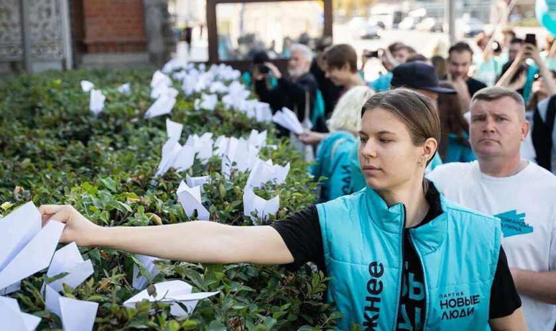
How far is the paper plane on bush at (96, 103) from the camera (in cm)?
545.7
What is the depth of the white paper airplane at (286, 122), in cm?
527.0
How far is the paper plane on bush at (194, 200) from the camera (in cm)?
265.0
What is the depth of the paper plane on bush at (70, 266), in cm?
191.3
